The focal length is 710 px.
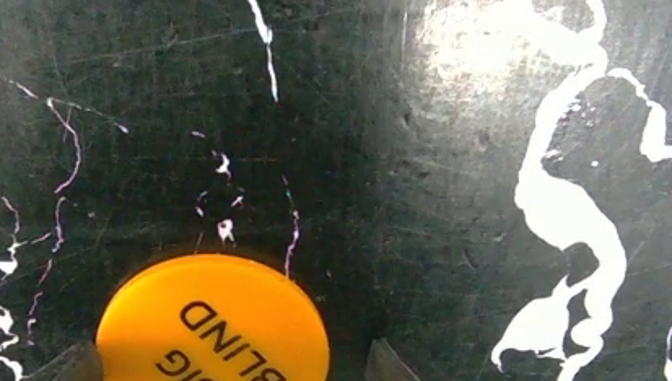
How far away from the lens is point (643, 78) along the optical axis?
131 millimetres

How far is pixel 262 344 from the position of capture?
0.142 metres

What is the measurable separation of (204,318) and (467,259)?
0.176ft

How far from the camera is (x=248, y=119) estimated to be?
125mm

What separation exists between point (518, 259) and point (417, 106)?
0.039 meters

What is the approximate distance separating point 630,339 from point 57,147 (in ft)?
0.407

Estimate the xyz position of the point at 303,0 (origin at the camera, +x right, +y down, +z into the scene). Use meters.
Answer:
(-0.006, -0.030, 0.118)

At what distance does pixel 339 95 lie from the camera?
0.125m

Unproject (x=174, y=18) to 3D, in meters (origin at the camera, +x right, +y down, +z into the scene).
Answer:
(-0.027, -0.028, 0.116)

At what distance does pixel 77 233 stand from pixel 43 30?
3.9 cm

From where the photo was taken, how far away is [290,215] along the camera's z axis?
13.5 centimetres

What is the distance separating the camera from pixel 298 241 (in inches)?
5.40

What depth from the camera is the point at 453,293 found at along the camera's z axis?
14.6 cm

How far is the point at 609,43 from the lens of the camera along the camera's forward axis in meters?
0.127

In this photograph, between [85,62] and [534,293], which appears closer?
[85,62]

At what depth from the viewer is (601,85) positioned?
0.130m

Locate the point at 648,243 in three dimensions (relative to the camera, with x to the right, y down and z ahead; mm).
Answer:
(60, 11, 146)

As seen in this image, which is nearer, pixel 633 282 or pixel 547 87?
pixel 547 87

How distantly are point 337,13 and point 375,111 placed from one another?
1.8 cm

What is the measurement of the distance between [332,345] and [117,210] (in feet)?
0.176
